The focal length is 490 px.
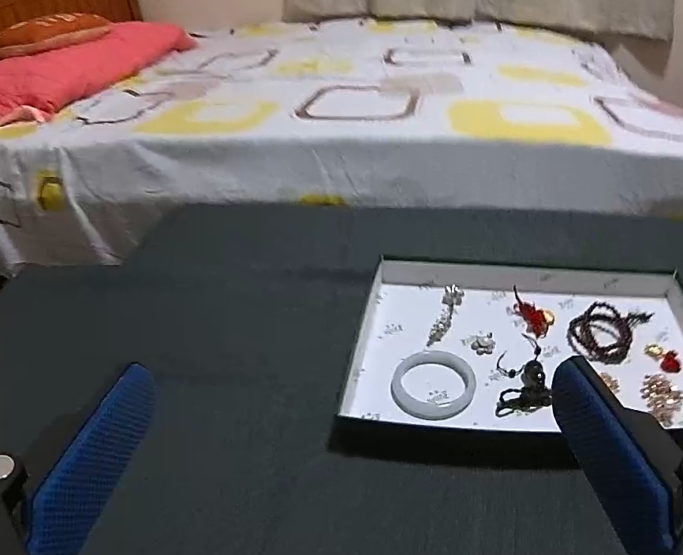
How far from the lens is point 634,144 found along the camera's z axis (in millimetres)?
629

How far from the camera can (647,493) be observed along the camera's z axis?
0.216 feet

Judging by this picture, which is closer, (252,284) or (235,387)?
(235,387)

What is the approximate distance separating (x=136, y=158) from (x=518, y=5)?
1.622m

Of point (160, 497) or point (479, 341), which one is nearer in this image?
point (160, 497)

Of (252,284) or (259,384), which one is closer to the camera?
(259,384)

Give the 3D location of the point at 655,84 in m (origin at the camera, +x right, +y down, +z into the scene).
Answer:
(1.427, -0.838, 1.741)

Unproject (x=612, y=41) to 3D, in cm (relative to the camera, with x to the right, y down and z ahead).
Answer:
(116.4, -98.5, 166.8)

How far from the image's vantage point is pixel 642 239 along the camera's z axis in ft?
1.879

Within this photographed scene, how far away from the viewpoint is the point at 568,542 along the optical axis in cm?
26.9

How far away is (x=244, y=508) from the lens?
315 mm

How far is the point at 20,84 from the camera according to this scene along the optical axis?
1.023 m

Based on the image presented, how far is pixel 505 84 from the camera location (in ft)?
3.021

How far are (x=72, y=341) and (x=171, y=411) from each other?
0.532 feet

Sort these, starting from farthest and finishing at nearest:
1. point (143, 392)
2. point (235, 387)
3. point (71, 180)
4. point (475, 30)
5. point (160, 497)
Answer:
point (475, 30)
point (71, 180)
point (235, 387)
point (160, 497)
point (143, 392)

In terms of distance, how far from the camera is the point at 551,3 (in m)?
1.583

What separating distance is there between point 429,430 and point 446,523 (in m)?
0.068

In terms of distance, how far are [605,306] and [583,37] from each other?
1.774m

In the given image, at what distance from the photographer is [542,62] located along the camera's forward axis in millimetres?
1170

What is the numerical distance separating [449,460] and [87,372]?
337 millimetres

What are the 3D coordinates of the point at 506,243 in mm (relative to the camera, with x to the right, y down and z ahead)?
(209, -40, 591)

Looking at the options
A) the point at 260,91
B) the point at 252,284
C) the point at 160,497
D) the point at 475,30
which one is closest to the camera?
the point at 160,497

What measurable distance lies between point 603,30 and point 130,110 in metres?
1.803
